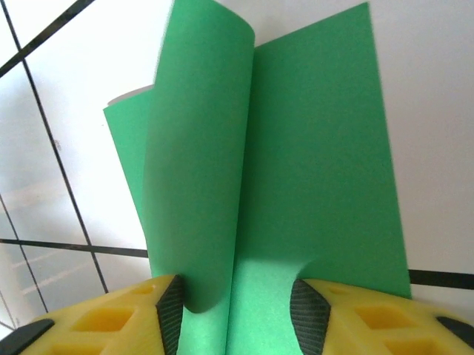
* **the creased green sheet at column 320, row 218 L/R of the fingertips:** right
* **wrist image vertical delta from the gripper's centerline to the creased green sheet at column 320, row 218:** up by 32 millimetres
